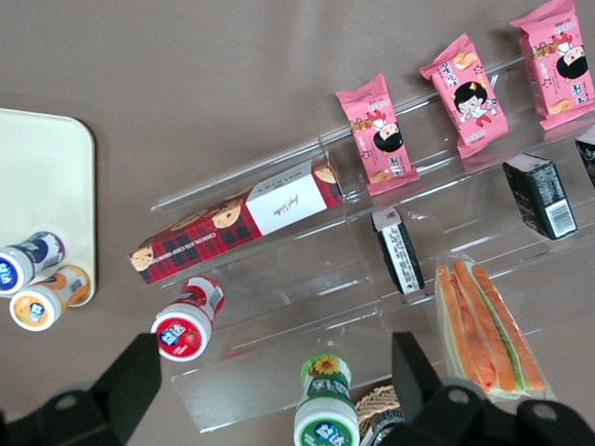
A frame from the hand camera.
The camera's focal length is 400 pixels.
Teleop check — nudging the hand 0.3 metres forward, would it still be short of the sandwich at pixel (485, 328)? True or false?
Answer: False.
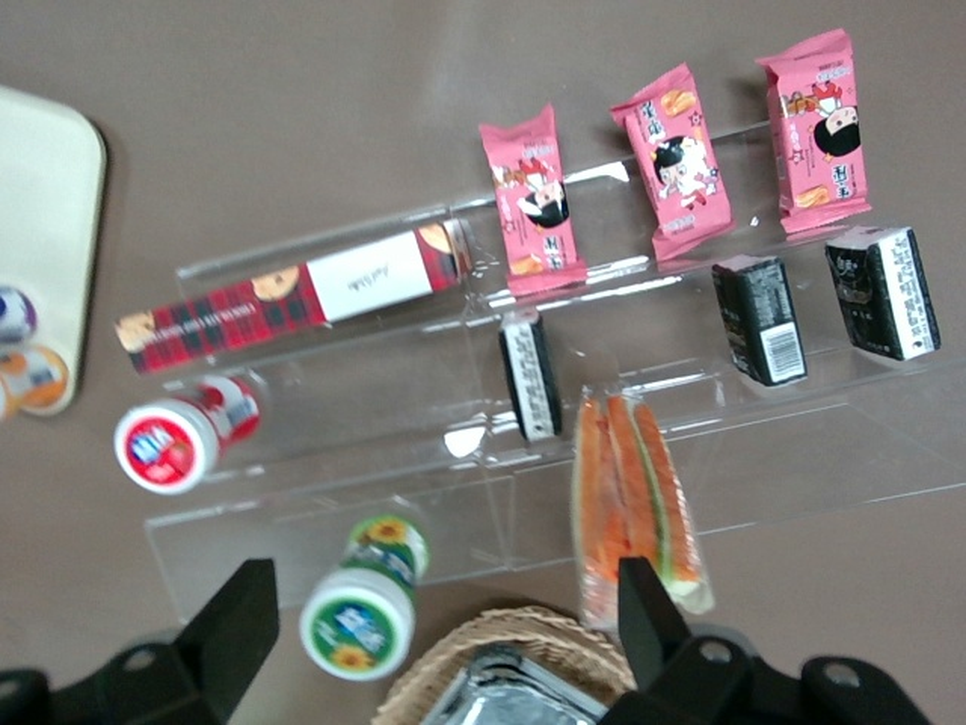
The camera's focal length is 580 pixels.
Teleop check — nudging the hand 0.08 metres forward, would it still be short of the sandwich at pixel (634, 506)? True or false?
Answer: True.
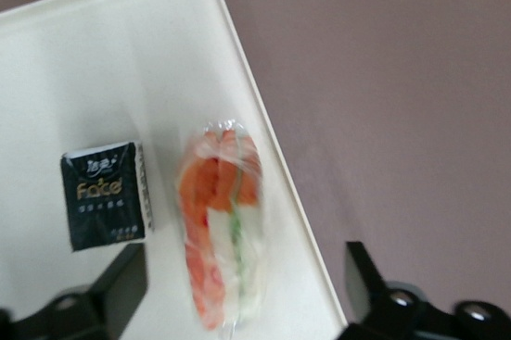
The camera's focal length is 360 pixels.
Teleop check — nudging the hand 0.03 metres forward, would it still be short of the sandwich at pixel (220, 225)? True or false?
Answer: True.
